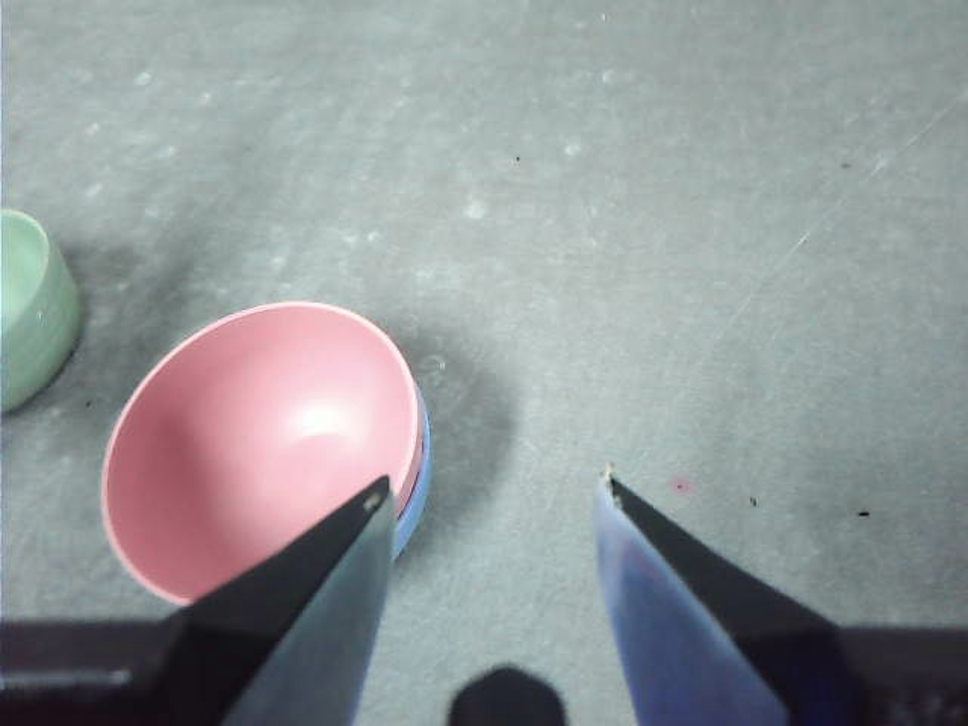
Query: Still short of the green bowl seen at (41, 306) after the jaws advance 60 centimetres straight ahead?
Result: no
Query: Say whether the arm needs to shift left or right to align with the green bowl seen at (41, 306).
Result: left
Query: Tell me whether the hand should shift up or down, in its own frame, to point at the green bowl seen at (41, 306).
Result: down
